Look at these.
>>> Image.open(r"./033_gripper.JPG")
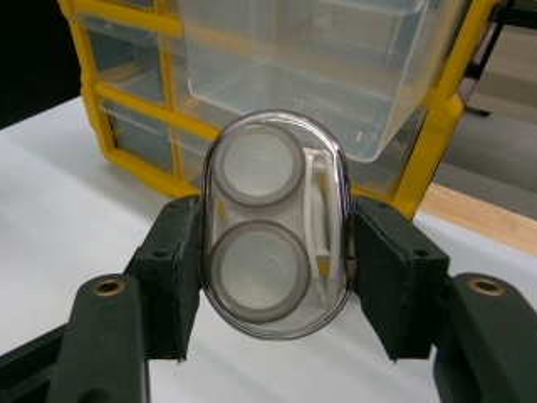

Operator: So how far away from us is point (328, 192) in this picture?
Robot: 8.6 cm
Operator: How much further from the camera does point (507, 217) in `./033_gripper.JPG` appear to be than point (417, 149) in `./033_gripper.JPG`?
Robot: 24.6 cm
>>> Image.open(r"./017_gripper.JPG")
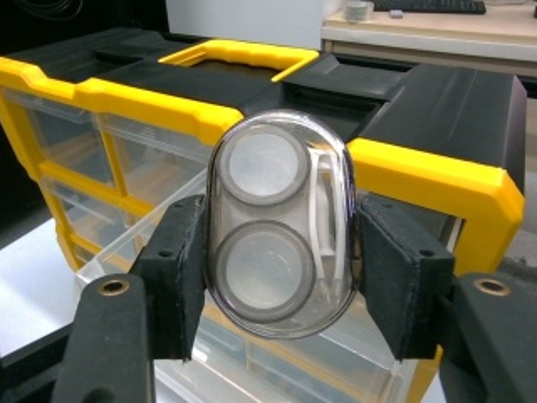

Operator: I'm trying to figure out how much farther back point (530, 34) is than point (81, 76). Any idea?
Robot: 79.0 cm
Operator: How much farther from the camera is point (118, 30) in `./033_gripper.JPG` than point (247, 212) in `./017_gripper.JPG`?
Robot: 25.8 cm
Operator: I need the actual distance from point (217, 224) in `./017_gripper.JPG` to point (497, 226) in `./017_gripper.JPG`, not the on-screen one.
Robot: 11.5 cm
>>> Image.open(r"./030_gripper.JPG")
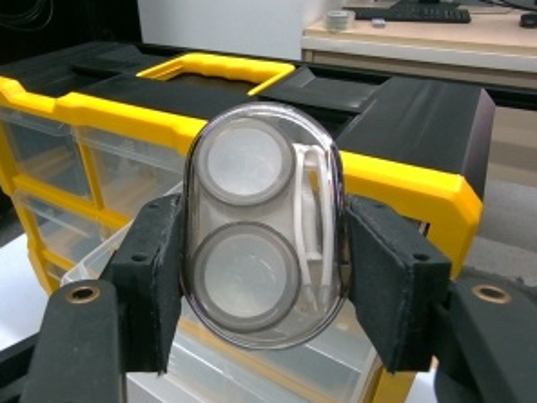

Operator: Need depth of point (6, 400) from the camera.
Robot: 5.7 cm
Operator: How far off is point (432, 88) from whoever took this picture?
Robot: 27.6 cm
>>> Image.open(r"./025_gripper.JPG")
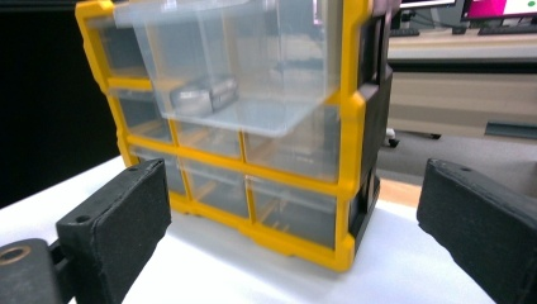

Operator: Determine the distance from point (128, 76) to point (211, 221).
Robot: 24.5 cm
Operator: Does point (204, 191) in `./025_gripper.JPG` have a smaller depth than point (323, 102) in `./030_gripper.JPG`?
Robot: no
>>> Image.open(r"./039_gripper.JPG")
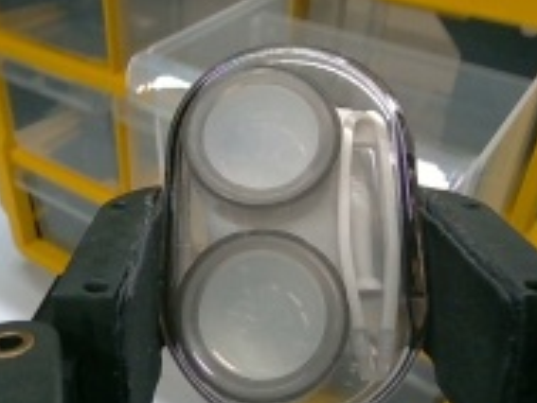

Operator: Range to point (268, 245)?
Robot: 8.5 cm
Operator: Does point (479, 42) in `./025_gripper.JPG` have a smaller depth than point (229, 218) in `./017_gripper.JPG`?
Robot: no
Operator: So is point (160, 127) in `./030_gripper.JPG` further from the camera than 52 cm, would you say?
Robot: no
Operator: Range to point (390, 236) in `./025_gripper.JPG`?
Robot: 36.0 cm
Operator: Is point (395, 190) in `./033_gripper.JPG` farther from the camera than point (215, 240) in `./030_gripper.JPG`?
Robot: yes
